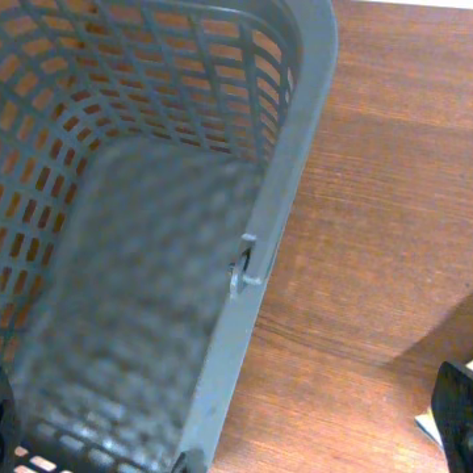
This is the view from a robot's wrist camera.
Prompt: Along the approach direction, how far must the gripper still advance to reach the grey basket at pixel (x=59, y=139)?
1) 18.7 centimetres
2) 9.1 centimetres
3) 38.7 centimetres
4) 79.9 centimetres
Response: 3

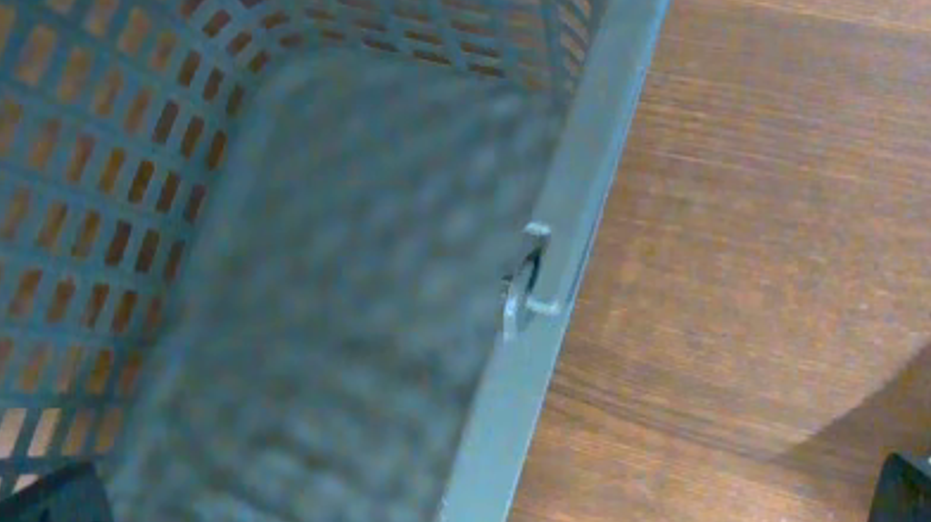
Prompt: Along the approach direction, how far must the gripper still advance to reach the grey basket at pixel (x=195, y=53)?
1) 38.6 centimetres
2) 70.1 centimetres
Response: 1

